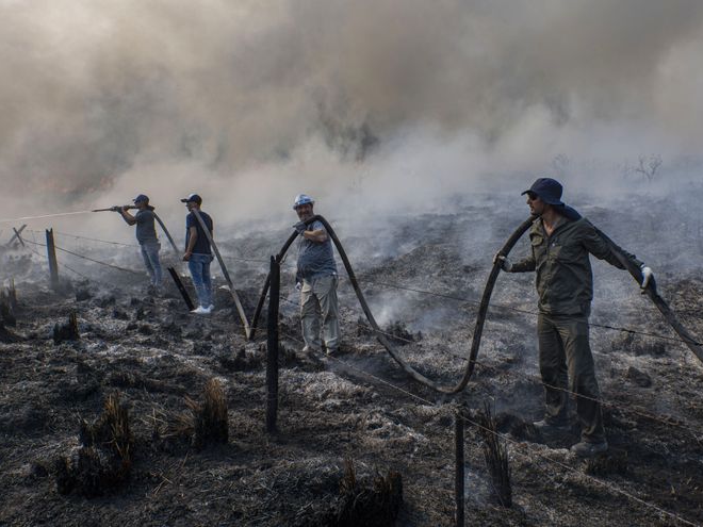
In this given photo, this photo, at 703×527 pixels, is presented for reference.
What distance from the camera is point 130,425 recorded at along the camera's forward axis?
4543 mm

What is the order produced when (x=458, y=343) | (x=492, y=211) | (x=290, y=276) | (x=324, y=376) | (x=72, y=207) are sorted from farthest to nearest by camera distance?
(x=72, y=207) → (x=492, y=211) → (x=290, y=276) → (x=458, y=343) → (x=324, y=376)

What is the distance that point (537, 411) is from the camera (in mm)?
5129

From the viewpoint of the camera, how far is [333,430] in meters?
4.67

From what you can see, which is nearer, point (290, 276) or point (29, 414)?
point (29, 414)

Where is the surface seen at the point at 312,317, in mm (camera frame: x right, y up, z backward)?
(-494, -699, -6620)

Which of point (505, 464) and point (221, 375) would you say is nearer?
point (505, 464)

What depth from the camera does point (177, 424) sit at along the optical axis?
4.41m

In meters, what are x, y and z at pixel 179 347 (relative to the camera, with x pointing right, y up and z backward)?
(-2.37, -1.17, -7.18)

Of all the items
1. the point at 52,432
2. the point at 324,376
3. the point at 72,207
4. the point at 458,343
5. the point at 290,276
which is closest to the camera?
the point at 52,432

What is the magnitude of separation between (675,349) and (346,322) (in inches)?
182

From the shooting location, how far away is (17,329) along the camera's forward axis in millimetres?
7902

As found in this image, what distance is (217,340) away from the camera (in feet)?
24.7

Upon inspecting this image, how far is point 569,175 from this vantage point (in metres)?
22.9

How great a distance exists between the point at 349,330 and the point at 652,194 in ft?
42.4

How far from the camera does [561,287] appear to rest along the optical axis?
424 cm

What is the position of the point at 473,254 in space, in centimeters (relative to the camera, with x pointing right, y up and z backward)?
(270, 19, -1129)

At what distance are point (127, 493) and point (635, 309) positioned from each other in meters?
7.56

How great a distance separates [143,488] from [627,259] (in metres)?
3.98

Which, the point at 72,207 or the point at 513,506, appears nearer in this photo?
the point at 513,506

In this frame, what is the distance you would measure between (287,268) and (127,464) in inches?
358

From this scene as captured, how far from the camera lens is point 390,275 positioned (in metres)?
10.8

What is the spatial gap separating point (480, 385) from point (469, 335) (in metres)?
1.85
